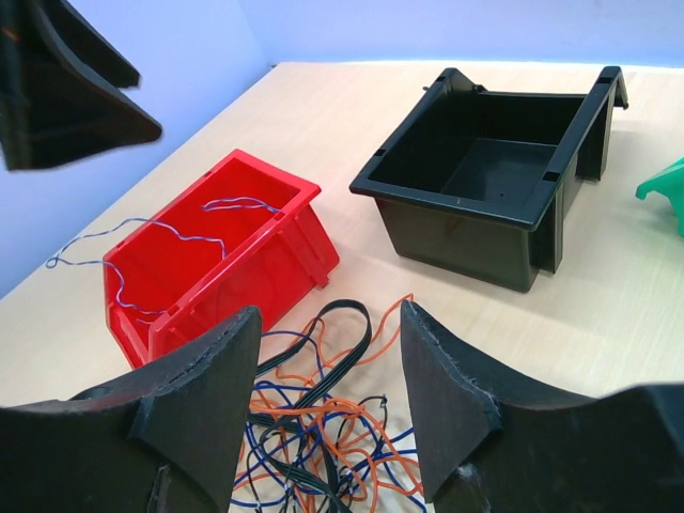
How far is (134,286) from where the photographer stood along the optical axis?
0.350 metres

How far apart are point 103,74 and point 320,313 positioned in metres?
0.212

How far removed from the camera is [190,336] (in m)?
0.269

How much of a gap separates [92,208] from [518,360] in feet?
1.927

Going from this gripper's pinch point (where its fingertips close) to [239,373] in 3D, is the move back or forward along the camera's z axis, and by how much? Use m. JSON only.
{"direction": "back", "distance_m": 0.033}

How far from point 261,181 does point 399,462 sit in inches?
9.05

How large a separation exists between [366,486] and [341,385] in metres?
0.064

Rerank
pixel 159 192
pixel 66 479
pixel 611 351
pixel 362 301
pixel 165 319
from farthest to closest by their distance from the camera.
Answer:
pixel 159 192
pixel 362 301
pixel 165 319
pixel 611 351
pixel 66 479

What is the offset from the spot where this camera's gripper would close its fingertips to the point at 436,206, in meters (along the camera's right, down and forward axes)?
(0.057, -0.049, 0.087)

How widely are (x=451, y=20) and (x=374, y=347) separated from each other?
1.241 ft

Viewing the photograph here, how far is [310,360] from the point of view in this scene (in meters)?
0.293

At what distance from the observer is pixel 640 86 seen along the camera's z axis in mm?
355

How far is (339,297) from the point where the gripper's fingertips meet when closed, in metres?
0.171

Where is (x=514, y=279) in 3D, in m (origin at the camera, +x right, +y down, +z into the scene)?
(0.106, 0.012, 0.261)

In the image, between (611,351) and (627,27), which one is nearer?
(611,351)

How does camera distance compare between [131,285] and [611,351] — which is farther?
[131,285]

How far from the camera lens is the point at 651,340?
0.736 feet

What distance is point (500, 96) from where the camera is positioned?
338 mm

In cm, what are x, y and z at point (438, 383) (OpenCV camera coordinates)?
(2.0, 2.6, 8.8)

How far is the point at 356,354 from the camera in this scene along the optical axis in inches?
9.61

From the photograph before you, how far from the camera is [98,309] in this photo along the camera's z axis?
0.422 metres

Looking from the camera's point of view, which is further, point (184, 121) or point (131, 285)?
point (184, 121)

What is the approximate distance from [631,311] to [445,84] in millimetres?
200

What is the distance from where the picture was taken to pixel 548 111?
32.2 centimetres

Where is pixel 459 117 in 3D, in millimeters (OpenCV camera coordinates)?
(94, -116, 344)

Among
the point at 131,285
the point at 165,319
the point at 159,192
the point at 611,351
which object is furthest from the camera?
the point at 159,192

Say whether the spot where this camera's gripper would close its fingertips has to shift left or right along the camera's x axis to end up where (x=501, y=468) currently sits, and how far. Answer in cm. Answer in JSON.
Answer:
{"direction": "right", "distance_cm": 2.7}
